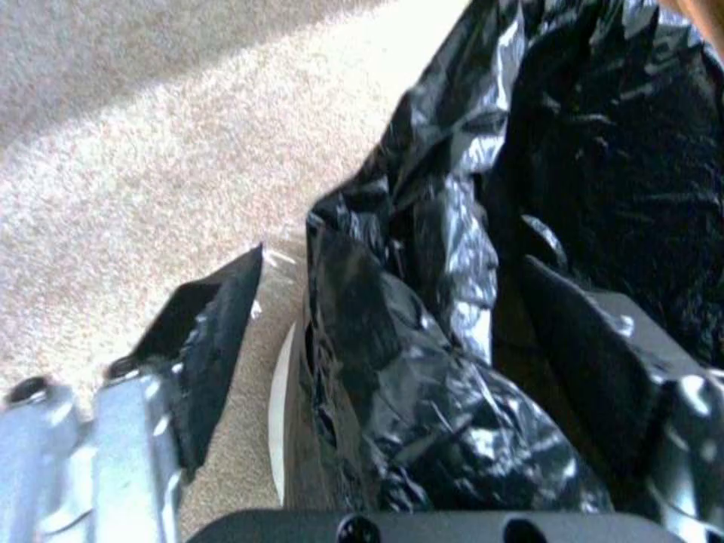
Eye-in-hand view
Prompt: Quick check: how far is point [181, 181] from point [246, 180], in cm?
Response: 5.8 cm.

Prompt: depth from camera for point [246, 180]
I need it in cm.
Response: 35.6 cm.

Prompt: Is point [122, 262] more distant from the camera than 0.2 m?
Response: Yes.

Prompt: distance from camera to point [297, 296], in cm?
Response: 35.1 cm.

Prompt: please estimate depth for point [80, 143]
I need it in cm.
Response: 29.7 cm.

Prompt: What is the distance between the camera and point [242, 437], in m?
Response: 0.300 m.

